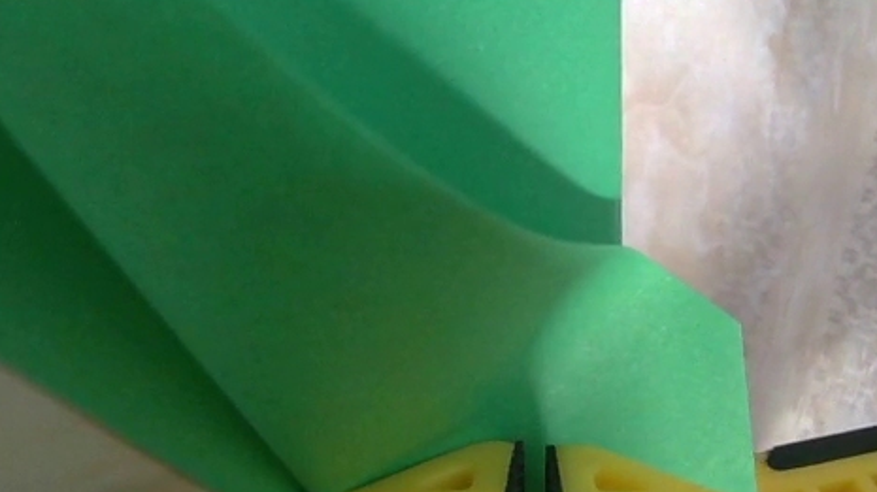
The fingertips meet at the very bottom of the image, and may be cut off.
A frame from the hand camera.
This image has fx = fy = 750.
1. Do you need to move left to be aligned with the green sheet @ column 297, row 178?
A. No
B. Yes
B.
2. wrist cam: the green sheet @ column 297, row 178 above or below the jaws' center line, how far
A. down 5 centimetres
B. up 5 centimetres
B.
